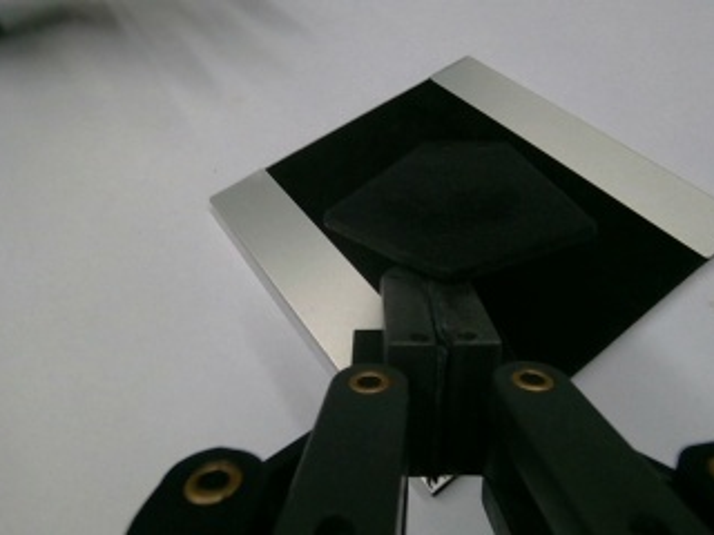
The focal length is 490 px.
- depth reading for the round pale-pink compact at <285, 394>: Not in the image
